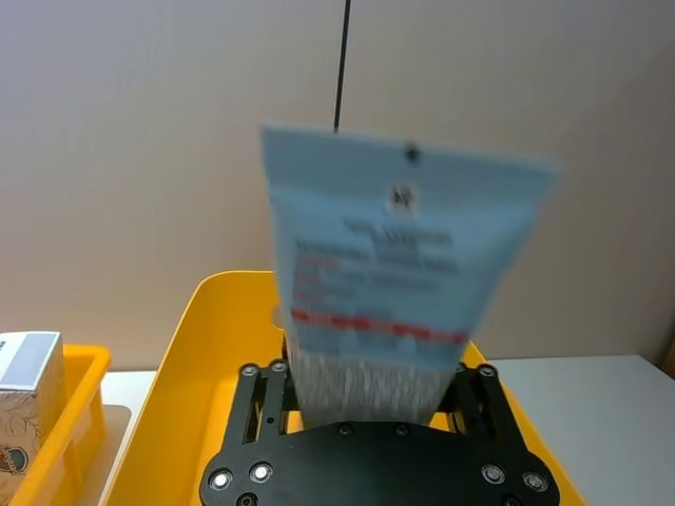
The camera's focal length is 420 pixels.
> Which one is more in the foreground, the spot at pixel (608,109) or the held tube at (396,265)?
The held tube at (396,265).
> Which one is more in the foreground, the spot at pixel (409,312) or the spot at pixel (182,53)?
The spot at pixel (409,312).
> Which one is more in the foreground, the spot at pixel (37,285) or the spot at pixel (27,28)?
The spot at pixel (27,28).
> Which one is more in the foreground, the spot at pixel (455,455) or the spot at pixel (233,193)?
The spot at pixel (455,455).
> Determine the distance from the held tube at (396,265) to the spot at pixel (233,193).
About 28.9 cm.
